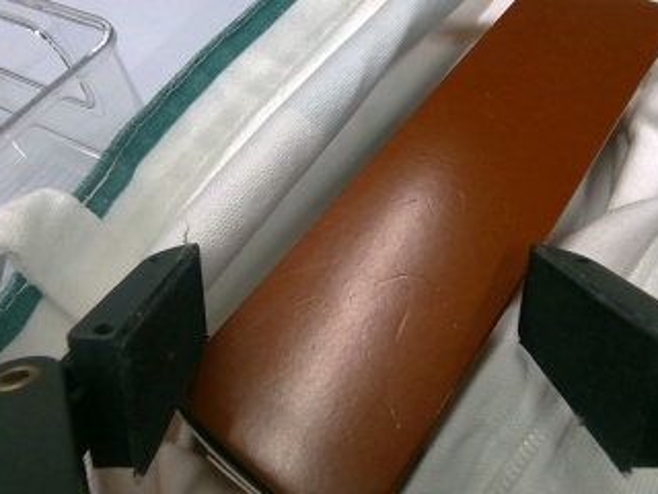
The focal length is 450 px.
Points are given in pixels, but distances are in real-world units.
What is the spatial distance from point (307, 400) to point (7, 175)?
17.8cm

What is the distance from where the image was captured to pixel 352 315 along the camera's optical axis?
0.102 metres

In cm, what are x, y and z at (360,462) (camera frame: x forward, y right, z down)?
(8.8, 0.6, 4.2)

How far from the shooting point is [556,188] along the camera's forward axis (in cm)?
11.7

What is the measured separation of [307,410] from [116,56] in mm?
217

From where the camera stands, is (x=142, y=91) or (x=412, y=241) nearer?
(x=412, y=241)

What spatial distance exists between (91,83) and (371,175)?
174mm

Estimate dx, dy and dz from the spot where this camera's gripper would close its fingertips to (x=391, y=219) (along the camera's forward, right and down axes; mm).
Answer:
(1, 9, -15)

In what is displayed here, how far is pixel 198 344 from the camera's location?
8.6 centimetres

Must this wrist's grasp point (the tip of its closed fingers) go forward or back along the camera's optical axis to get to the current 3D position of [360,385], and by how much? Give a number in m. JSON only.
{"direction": "back", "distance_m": 0.019}

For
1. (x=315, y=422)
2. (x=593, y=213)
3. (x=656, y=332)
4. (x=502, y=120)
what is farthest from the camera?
(x=593, y=213)

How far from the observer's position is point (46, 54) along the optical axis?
0.759 feet

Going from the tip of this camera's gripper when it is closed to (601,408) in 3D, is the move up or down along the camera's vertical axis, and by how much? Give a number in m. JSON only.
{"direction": "down", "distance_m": 0.018}

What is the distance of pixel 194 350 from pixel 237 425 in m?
0.019

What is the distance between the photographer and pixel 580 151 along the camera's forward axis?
0.123m

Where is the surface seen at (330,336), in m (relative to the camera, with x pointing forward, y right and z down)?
(0.100, 0.000, 0.020)

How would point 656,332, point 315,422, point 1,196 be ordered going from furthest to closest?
point 1,196 → point 315,422 → point 656,332

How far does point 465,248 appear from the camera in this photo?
0.110m

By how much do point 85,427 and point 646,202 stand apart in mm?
170

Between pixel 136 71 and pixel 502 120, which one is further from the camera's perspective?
pixel 136 71

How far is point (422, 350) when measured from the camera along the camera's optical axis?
0.098 metres

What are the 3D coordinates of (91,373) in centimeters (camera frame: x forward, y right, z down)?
(6.0, -3.3, 1.7)

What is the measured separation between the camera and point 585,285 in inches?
2.94

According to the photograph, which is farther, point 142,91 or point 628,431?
point 142,91

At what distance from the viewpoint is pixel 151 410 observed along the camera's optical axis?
67 mm

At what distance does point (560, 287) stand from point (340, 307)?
1.79 inches

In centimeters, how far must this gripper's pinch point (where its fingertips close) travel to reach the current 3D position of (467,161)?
4.5
